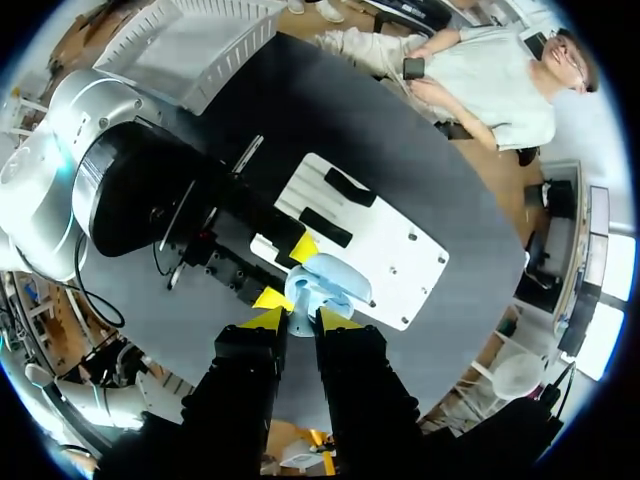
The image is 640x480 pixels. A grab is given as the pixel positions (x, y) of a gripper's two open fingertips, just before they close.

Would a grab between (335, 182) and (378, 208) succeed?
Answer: No

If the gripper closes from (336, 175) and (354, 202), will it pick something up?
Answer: No

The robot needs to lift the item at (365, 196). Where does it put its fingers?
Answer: [[337, 202], [353, 176]]

